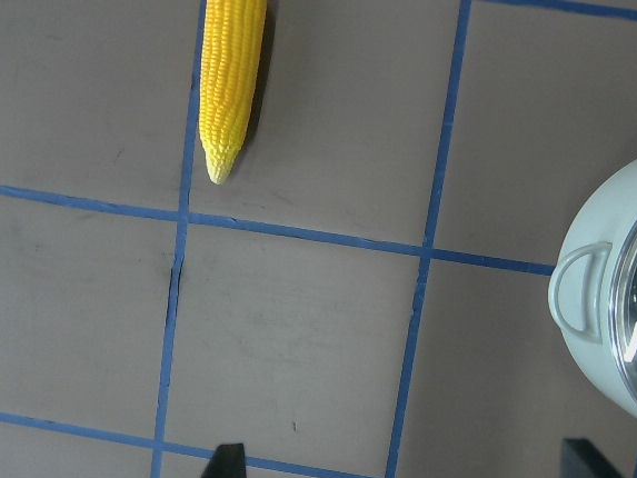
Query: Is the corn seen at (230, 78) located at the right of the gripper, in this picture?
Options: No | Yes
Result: No
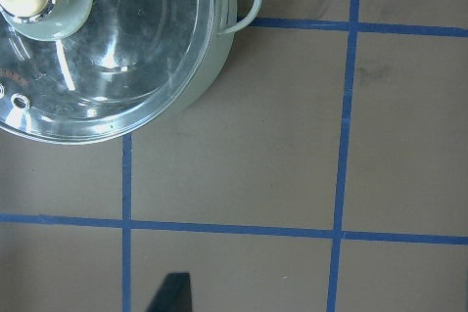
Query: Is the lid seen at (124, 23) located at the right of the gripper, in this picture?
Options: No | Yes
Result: No
